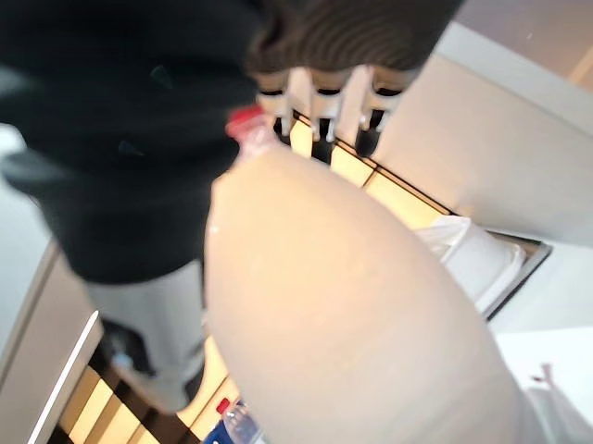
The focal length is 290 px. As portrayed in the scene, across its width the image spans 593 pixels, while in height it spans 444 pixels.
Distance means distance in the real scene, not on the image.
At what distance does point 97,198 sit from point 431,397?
0.099 metres

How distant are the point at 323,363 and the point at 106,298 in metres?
0.061

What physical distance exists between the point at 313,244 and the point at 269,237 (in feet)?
0.049

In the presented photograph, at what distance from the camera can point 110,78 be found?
0.134ft

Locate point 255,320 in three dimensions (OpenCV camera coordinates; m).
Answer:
(-0.009, 0.027, 0.092)

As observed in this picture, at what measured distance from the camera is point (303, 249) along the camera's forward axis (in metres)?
0.095

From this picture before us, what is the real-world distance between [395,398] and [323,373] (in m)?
0.021

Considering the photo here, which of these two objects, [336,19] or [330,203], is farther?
[330,203]

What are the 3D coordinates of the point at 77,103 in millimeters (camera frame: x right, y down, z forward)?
(-29, -19, 41)

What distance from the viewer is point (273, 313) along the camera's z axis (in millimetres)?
91

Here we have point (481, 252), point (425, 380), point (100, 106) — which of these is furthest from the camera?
point (481, 252)

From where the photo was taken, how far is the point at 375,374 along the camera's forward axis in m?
0.086

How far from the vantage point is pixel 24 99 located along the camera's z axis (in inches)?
1.59

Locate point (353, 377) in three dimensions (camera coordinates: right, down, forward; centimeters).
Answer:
(2.1, 4.2, 8.6)

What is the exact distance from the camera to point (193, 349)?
0.077 metres

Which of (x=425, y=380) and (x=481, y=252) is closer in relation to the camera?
(x=425, y=380)

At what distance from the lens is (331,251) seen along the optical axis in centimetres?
9.5

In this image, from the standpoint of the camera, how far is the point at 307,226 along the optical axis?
0.097 meters

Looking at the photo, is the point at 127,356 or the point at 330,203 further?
the point at 330,203

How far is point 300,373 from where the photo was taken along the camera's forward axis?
88mm

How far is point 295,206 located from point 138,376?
6.6cm

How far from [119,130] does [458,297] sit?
0.107m

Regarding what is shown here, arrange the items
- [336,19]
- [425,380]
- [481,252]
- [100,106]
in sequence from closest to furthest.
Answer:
[100,106]
[336,19]
[425,380]
[481,252]
